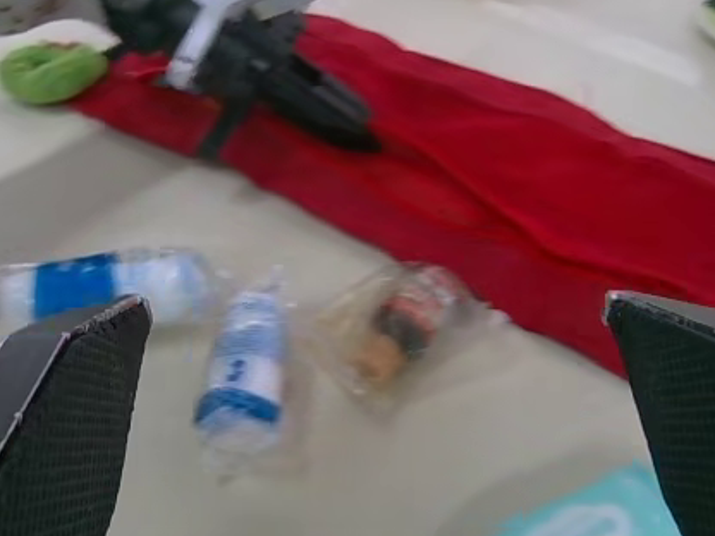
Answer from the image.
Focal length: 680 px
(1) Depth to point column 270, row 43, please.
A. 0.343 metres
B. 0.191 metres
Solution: A
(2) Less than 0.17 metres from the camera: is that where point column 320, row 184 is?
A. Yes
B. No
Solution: B
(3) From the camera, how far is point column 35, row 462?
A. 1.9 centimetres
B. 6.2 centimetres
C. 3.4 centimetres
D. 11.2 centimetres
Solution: B
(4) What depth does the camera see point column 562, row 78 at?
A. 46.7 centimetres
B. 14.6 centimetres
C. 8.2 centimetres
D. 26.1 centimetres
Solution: A
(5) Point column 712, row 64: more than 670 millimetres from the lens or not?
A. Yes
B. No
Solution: B
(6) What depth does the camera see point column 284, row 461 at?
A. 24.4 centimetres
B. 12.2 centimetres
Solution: A
